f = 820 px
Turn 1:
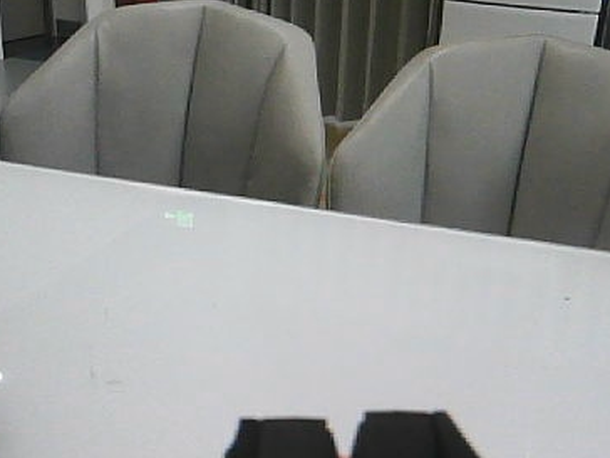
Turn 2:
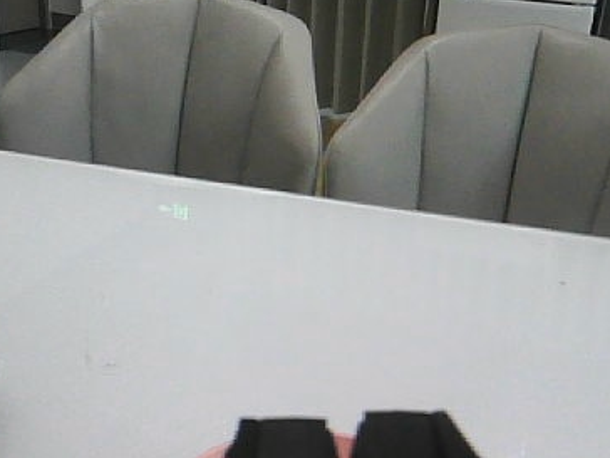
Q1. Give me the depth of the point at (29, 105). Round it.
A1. 121 centimeters

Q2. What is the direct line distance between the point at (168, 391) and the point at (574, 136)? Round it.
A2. 75 centimeters

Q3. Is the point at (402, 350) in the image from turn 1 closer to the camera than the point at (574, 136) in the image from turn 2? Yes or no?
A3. yes

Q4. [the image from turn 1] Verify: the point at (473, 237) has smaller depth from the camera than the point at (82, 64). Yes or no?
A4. yes

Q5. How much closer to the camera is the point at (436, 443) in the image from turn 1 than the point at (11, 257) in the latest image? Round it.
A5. 64 centimeters

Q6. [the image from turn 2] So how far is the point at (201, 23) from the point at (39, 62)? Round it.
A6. 24 centimeters

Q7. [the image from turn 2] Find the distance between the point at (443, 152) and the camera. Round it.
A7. 116 centimeters

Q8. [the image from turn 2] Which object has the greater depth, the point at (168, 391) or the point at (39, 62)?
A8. the point at (39, 62)

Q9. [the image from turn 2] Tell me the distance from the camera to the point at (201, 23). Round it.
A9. 126 centimeters

